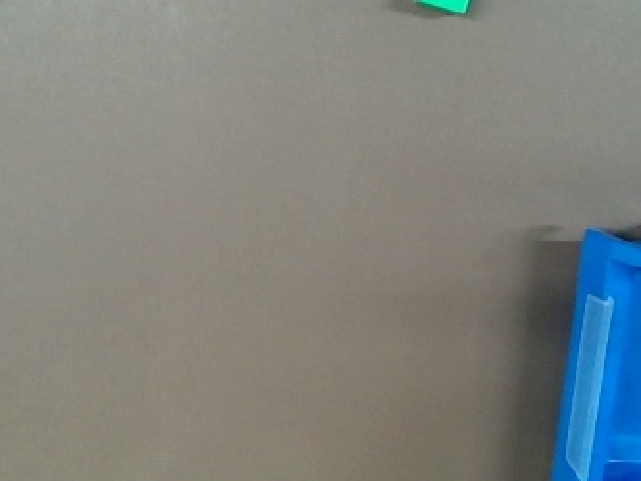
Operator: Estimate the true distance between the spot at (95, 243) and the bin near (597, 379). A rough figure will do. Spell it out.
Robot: Forty-two centimetres.
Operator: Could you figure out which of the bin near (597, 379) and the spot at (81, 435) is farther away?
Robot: The spot at (81, 435).
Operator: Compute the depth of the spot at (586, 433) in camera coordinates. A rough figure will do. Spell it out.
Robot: Fifty-nine centimetres.
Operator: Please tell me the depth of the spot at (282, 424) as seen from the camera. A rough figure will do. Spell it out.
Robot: Sixty-seven centimetres.
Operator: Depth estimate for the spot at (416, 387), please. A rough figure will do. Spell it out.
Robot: Sixty-six centimetres.
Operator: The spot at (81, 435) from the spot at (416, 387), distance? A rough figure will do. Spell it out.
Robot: Thirty-one centimetres.
